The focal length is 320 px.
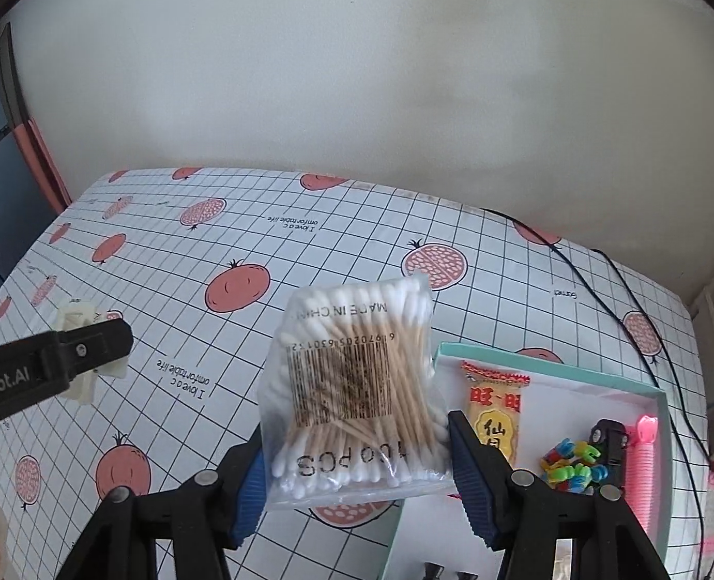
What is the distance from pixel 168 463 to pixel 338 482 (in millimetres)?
197

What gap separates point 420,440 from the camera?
3.57 inches

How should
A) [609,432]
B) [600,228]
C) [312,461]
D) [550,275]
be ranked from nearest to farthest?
[312,461], [609,432], [550,275], [600,228]

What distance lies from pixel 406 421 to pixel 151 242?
0.435m

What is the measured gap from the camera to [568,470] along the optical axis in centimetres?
13.8

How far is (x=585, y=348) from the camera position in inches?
9.52

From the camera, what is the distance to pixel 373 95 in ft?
1.298

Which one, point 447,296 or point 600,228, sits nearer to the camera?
point 447,296

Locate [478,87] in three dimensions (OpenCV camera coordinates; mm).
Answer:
(152, -266, 327)

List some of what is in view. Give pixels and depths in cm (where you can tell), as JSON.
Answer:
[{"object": "small black blocky toy", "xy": [611, 438], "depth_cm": 15.9}, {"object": "thin black cable", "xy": [645, 314]}, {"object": "pink ribbed tube", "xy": [642, 474]}]

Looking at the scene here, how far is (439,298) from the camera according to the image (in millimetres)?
287

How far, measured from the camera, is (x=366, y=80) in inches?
14.95

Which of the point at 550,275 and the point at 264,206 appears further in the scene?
the point at 264,206

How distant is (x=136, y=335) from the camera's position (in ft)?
0.911

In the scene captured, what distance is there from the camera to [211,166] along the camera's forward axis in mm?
609

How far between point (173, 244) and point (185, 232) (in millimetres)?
24

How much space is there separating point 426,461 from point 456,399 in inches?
5.61

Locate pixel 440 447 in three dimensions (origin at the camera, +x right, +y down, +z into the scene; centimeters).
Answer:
(2.7, 5.0, 9.1)
